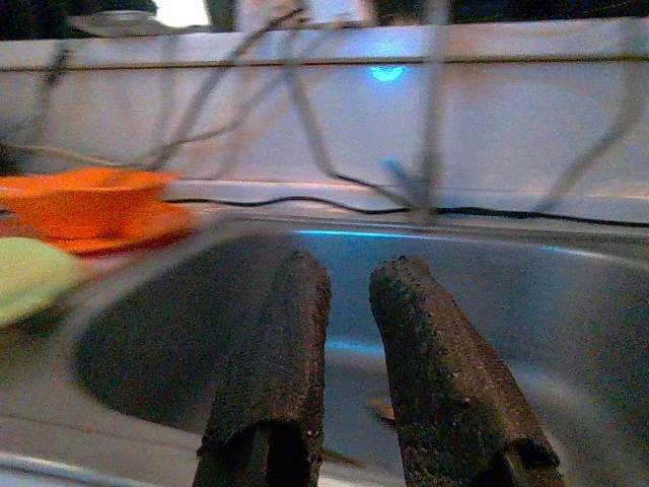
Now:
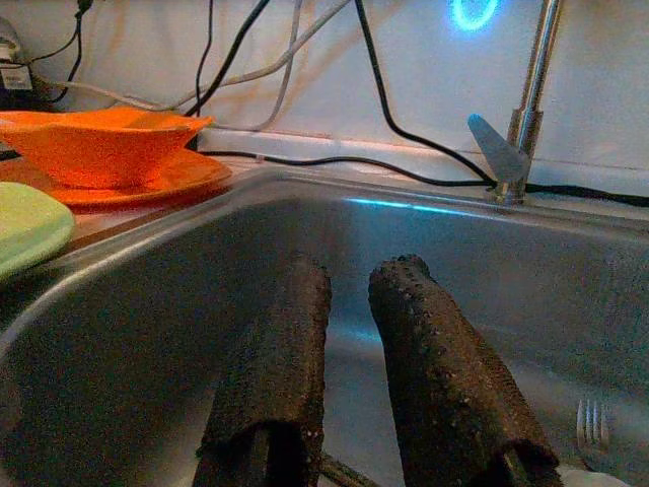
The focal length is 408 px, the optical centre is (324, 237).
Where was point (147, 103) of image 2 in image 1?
[109, 161]
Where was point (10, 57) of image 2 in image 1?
out of view
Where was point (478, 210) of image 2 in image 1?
[401, 231]
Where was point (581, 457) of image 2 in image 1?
hidden
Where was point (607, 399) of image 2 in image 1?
[514, 368]
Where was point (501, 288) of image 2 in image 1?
hidden
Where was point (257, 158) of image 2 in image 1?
[214, 203]
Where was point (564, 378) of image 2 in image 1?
hidden
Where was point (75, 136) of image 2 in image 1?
[69, 196]
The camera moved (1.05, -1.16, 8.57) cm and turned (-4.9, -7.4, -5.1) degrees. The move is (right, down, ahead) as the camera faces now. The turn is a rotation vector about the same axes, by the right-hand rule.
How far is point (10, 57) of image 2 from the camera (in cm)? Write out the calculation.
Same point in image 1: out of view, so can't triangulate
Estimated depth ≈ 58.9 cm
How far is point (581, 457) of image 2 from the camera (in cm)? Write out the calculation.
Same point in image 1: hidden, so can't triangulate
Estimated depth ≈ 33.8 cm
